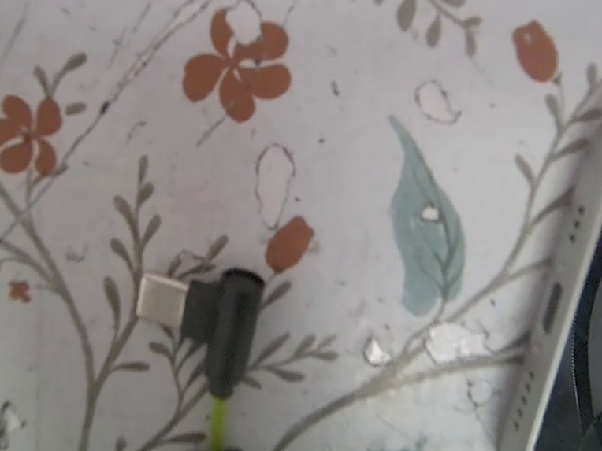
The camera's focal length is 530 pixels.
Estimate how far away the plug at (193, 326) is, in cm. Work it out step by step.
Real size ≈ 2.0 cm
Opposite edges: (136, 314), (253, 339)
Apparent size = √((253 - 136)² + (339 - 314)²) = 120 px
Distance from the camera = focal length · real size / apparent size = 530 · 2.0 / 120 = 8.8 cm
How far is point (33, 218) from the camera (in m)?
0.088
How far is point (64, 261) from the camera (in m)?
0.090
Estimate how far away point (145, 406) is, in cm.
9.4
